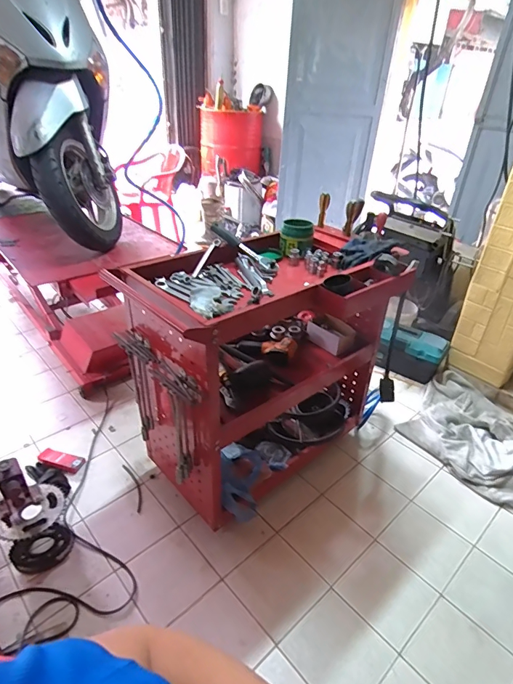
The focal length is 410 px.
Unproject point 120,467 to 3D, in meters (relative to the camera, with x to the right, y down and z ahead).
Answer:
(-0.433, 0.401, 1.317)

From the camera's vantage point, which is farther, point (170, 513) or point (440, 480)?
point (440, 480)

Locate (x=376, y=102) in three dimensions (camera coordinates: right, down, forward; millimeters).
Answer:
(698, -1398, 2405)

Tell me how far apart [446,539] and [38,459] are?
123.3 centimetres

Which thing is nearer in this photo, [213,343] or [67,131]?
[213,343]

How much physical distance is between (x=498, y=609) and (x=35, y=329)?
1.88 metres

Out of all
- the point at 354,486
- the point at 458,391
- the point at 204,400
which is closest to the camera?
the point at 204,400

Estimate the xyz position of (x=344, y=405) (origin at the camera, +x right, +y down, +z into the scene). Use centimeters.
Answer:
(30.3, 21.8, 141.4)

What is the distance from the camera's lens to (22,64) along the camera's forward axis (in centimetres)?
105.3

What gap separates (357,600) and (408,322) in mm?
1173

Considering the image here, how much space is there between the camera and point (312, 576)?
1.07 metres

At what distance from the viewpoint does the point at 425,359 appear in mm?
1670

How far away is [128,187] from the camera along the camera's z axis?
2.50 m

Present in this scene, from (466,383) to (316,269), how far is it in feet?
3.22

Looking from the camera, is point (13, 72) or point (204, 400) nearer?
point (204, 400)

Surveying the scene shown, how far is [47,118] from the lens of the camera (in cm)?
117.1

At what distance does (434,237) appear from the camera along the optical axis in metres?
1.60

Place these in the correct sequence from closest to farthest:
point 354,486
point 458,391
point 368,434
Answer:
point 354,486, point 368,434, point 458,391

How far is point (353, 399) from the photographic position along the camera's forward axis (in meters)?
1.43

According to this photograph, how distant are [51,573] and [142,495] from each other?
0.961ft

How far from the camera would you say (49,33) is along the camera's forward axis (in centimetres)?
109.8

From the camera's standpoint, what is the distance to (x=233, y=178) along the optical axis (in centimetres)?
276.7

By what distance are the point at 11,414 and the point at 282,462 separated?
0.95 metres
